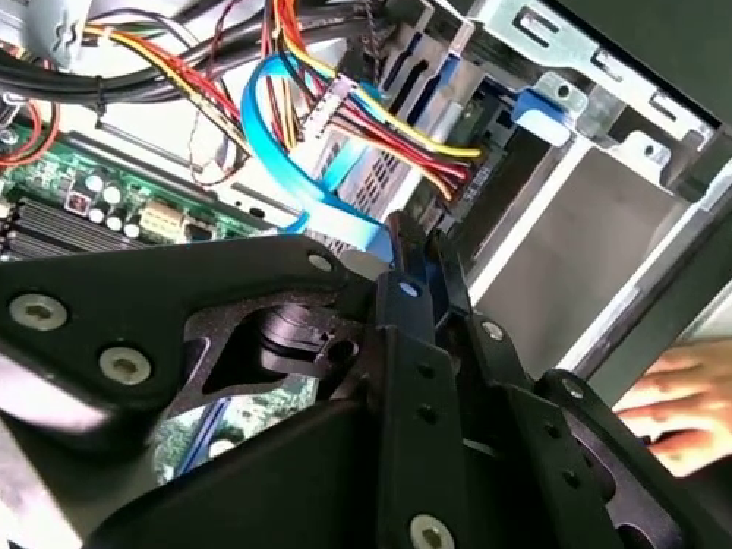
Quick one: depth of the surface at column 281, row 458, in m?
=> 0.074 m
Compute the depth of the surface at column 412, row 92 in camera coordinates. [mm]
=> 218 mm
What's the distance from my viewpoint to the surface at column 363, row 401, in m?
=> 0.091 m
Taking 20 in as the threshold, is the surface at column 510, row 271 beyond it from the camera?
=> no
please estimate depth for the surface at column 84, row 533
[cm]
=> 6.1 cm
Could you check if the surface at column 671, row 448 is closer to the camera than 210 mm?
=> no
